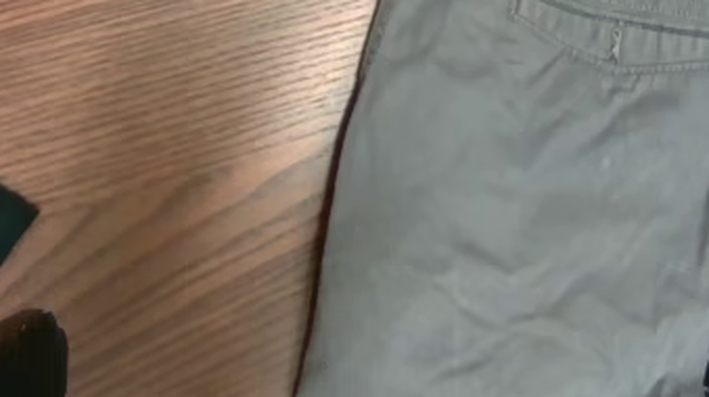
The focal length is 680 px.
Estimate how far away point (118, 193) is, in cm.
32.3
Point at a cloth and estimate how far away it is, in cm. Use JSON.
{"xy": [703, 126], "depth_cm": 37.2}
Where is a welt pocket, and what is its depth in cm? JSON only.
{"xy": [636, 42], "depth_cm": 36.7}
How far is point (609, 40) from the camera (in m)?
0.364
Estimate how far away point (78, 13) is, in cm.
32.2
